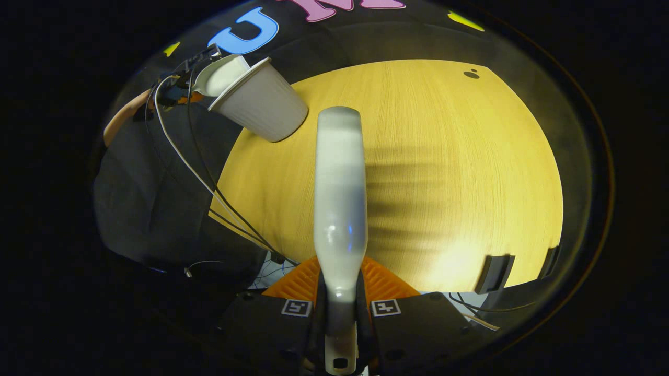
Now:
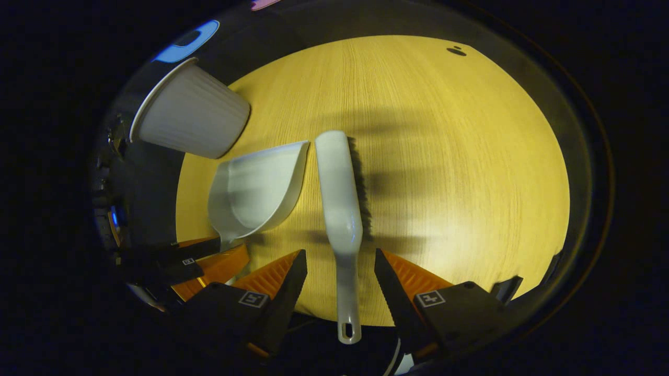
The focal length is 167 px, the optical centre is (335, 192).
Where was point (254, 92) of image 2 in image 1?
[311, 97]
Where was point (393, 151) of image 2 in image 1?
[410, 149]
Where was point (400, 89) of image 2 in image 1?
[421, 107]
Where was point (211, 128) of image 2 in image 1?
[276, 119]
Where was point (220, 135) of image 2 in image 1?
[281, 125]
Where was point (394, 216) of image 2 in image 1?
[406, 192]
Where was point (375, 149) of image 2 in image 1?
[398, 147]
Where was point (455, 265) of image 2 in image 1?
[451, 237]
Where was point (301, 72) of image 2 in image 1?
[349, 87]
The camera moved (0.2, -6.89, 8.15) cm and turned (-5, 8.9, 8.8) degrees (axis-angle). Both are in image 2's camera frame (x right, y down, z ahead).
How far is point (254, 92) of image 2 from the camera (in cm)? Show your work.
In image 1: (311, 97)
Lens distortion: too large to triangulate
Depth by eye ~ 32.5 cm
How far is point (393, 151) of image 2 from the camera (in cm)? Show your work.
In image 1: (410, 149)
Lens distortion: too large to triangulate
Depth by eye ~ 19.8 cm
